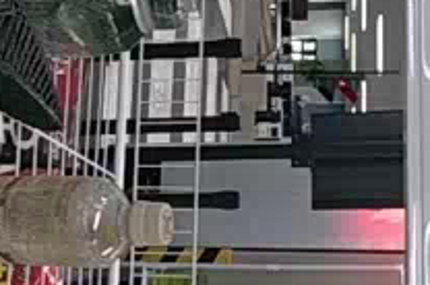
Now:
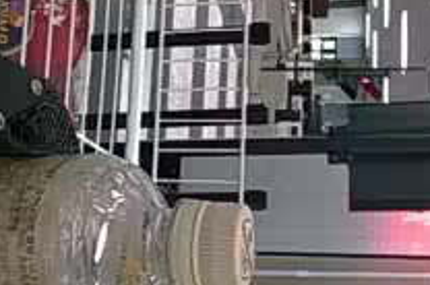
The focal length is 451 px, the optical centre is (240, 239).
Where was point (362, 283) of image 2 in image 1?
[329, 276]
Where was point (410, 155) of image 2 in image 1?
[363, 160]
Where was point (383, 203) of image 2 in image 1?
[341, 202]
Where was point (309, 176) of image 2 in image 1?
[275, 178]
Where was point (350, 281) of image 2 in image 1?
[318, 274]
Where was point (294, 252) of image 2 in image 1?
[267, 248]
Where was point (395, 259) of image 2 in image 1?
[359, 253]
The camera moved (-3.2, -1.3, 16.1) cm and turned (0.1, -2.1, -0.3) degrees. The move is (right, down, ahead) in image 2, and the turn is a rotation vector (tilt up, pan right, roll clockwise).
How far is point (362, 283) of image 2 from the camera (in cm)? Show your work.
Match in image 1: (329, 276)
Lens distortion: small
Without the rotation = (329, 276) rotated by (-0.1, 2.1, 0.3) degrees = (346, 278)
Shift in x = 346 - 362 = -16 px
Pixels from centre = 346 - 240 = 106 px
Depth = (focal length * move right - pixels from centre * move ahead) / shift = (451 * (-3.2) - 106 * 16.1) / (-16) = (-1443.2 - 1706.6) / (-16) = -3149.8 / (-16) = 196.9 cm
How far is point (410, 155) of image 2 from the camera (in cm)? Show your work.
Match in image 1: (363, 160)
Lens distortion: small
Without the rotation = (363, 160) rotated by (-0.1, 2.1, 0.3) degrees = (381, 161)
Shift in x = 381 - 410 = -29 px
Pixels from centre = 381 - 240 = 141 px
Depth = (focal length * move right - pixels from centre * move ahead) / shift = (451 * (-3.2) - 141 * 16.1) / (-29) = (-1443.2 - 2270.1) / (-29) = -3713.3 / (-29) = 128.0 cm
